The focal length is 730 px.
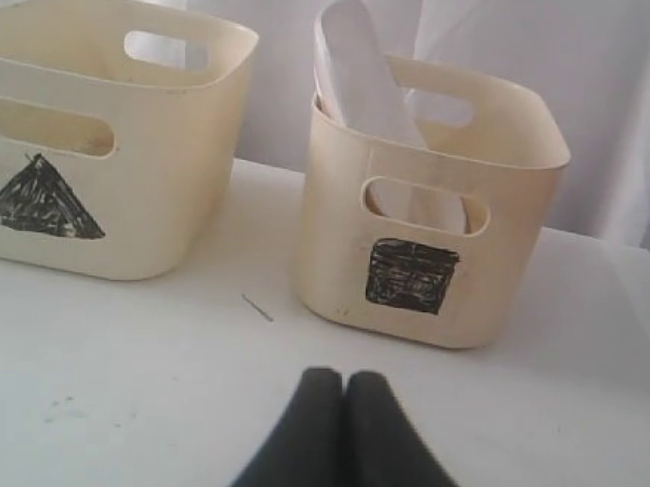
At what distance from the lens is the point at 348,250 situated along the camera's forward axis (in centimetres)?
49.9

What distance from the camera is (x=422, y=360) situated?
1.668 feet

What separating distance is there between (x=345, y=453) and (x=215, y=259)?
504 mm

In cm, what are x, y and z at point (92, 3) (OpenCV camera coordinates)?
(-20.7, -21.4, 65.4)

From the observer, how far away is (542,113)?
0.583m

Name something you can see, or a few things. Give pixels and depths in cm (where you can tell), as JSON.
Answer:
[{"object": "large white square plate", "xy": [370, 92]}, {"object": "square bin", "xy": [430, 218], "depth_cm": 48.0}]

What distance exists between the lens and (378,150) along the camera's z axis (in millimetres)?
445

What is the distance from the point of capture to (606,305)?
2.053ft

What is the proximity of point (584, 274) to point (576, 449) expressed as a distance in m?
0.263

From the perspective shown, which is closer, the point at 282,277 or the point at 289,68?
the point at 282,277

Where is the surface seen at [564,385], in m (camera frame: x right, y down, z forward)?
(0.167, 0.099, 0.509)

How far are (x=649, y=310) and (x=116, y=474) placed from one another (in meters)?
0.468

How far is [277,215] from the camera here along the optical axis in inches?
27.00

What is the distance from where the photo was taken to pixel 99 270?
52.8cm

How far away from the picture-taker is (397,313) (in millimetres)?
515

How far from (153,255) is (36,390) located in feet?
0.447

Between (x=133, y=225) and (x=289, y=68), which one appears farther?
(x=289, y=68)

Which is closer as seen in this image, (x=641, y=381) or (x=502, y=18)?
(x=641, y=381)
